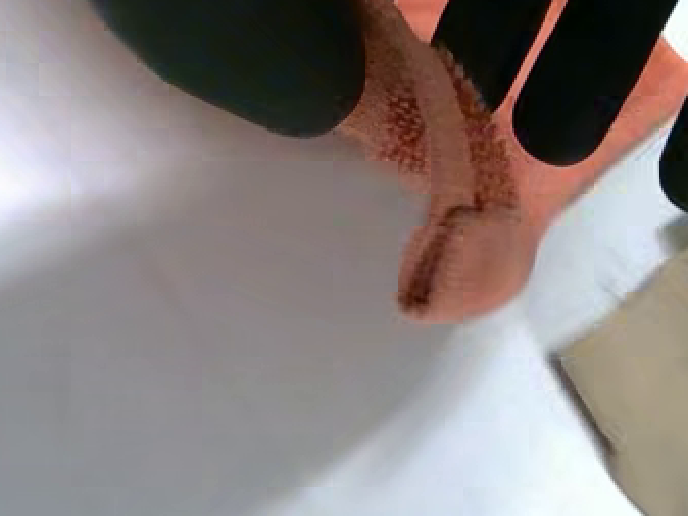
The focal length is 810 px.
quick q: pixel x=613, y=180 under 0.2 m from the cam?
No
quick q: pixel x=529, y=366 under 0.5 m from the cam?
Yes
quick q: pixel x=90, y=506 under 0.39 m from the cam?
Yes
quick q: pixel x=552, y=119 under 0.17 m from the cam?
Yes
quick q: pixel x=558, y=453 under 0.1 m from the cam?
No
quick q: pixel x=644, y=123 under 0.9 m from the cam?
Yes
